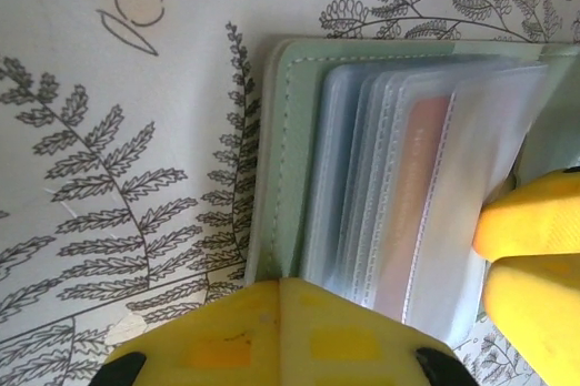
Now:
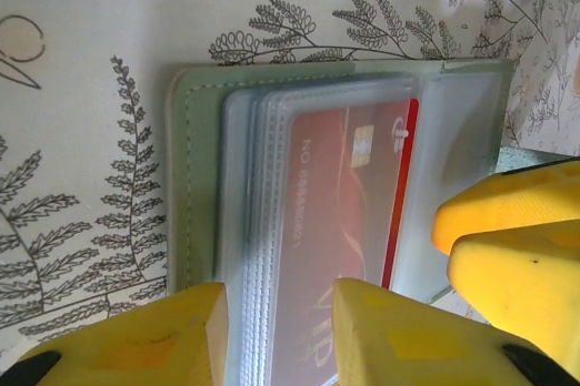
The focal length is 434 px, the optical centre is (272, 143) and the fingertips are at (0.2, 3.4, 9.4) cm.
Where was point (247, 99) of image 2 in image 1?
[349, 76]
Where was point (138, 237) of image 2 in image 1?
[239, 216]
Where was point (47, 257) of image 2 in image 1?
[154, 233]
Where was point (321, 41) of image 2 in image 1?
[427, 12]
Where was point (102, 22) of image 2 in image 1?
out of view
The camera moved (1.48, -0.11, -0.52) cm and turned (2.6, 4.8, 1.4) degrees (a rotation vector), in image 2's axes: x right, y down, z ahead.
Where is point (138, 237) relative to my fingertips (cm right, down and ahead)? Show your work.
Same point in image 1: (239, 216)
Lens distortion: small
Corrected for the turn = (239, 216) rotated by (-2.6, -4.8, -1.4) degrees = (204, 239)
Shift in x = 204 - 138 = 66 px
Pixels from centre = 204 - 272 = -68 px
Depth = (focal length * move right - pixels from centre * move ahead) / shift = (434 * 1.48 - (-68) * (-0.52)) / 66 = (642.32 - 35.36) / 66 = 606.96 / 66 = 9.2 cm
Right of the camera = (x - centre x) * depth / focal length = (138 - 272) * 9.2 / 434 = -2.8 cm
Down from the camera = (y - centre y) * depth / focal length = (237 - 143) * 9.2 / 434 = 2.0 cm
From the fingertips = (right, down, depth) - fingertips = (-2.8, 2.0, 9.2) - (0.2, 3.4, 9.4) = (-3.0, -1.4, -0.2) cm
Between the fingers? maybe
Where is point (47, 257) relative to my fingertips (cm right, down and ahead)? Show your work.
Same point in image 1: (154, 233)
Lens distortion: small
Corrected for the turn = (154, 233) rotated by (-2.6, -4.8, -1.4) degrees = (115, 260)
Shift in x = 115 - 47 = 68 px
Pixels from centre = 115 - 272 = -157 px
Depth = (focal length * move right - pixels from centre * move ahead) / shift = (434 * 1.48 - (-157) * (-0.52)) / 68 = (642.32 - 81.64) / 68 = 560.68 / 68 = 8.2 cm
Right of the camera = (x - centre x) * depth / focal length = (47 - 272) * 8.2 / 434 = -4.3 cm
Down from the camera = (y - centre y) * depth / focal length = (257 - 143) * 8.2 / 434 = 2.2 cm
From the fingertips = (right, down, depth) - fingertips = (-4.3, 2.2, 8.2) - (0.2, 3.4, 9.4) = (-4.5, -1.2, -1.2) cm
Between the fingers? maybe
